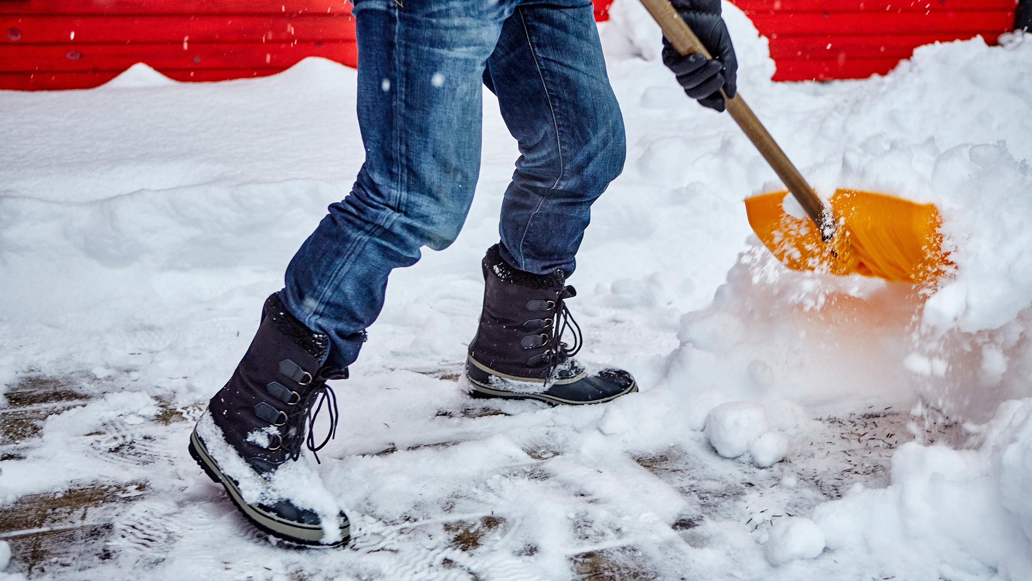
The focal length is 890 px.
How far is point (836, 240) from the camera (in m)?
1.643
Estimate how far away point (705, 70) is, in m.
1.542
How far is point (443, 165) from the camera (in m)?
1.266
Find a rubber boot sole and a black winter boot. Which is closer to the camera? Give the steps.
Rubber boot sole: pixel (538, 396), depth ~ 173.9 cm
Black winter boot: pixel (274, 432), depth ~ 133.2 cm
Comparison: 133.2 < 173.9
Closer: black winter boot
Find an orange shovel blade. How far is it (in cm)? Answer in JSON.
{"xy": [857, 237], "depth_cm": 160.4}
